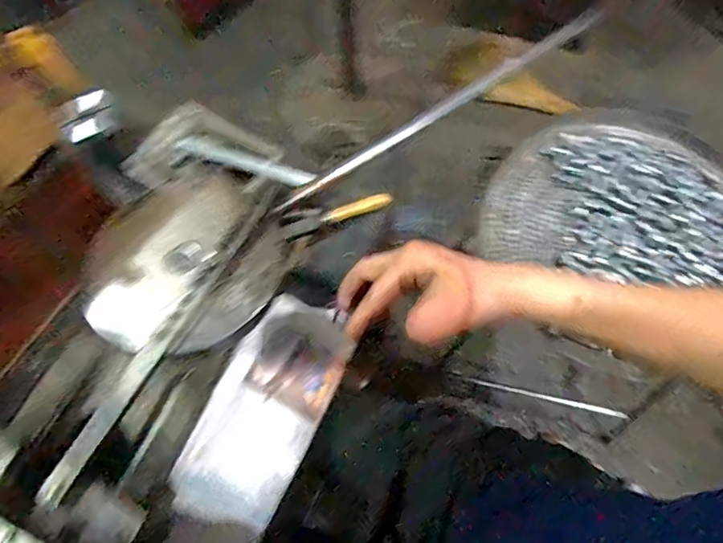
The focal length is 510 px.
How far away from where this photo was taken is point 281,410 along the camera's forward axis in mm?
570

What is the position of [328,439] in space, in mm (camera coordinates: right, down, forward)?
(-40, 202, 612)

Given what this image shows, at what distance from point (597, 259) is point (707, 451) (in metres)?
0.30

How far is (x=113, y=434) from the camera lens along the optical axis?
1.439ft

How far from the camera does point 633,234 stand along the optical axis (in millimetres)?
698

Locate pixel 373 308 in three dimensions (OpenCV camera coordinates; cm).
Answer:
(0.9, 2.6, 37.0)

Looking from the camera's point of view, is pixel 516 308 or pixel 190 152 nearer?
pixel 516 308

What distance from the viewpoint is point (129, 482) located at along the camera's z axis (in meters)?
0.43

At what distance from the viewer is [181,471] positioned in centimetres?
50.4

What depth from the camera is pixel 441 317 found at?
1.105 feet

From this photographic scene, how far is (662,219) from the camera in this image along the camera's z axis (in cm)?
69.9

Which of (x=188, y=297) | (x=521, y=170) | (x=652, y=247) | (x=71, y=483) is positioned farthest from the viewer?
(x=521, y=170)

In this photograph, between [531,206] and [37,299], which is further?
[531,206]

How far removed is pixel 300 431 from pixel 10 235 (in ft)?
1.24

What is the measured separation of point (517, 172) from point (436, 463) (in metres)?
0.43

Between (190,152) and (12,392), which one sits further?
(190,152)

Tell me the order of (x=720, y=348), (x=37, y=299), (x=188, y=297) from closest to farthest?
(x=720, y=348), (x=188, y=297), (x=37, y=299)

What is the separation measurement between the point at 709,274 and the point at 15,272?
822 millimetres

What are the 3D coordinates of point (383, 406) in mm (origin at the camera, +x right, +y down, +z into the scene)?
(27, 165, 622)

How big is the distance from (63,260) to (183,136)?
224 millimetres

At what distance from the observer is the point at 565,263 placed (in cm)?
68.4

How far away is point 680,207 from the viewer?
0.70 m

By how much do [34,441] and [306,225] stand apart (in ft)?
1.18
